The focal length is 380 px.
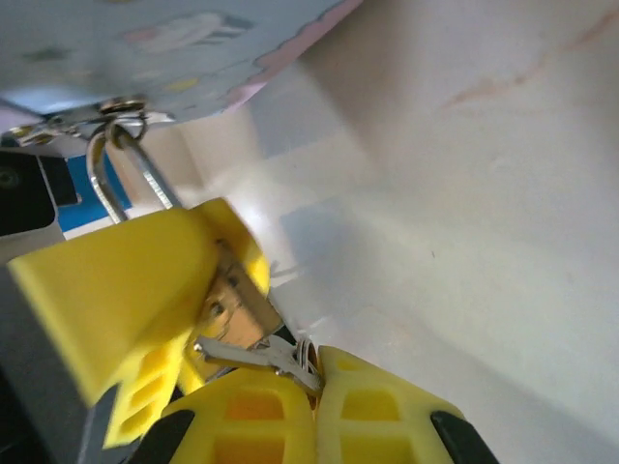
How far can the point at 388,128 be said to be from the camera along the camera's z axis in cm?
8.4

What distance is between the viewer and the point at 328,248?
158 millimetres

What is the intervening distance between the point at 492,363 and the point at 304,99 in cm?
9.0

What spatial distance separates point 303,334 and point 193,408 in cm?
25.2

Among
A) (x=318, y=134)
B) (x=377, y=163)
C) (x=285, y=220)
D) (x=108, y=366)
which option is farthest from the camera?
(x=285, y=220)

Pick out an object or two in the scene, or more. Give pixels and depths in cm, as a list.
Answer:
- small silver key (266,353): 8.0 cm

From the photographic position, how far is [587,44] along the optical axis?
0.137 ft

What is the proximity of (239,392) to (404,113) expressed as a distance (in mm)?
64

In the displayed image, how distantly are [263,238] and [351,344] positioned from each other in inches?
5.54

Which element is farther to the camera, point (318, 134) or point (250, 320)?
point (318, 134)

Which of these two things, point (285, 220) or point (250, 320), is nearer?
point (250, 320)

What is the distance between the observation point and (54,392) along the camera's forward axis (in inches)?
2.99

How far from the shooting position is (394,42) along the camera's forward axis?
0.232 feet

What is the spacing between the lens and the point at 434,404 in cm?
6.7

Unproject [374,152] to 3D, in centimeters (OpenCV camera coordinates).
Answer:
(1.6, -2.0, 9.3)

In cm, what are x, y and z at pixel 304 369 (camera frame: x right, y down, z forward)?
(-0.1, 2.9, 7.9)

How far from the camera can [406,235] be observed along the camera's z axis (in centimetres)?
9.5

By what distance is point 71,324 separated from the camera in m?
0.072
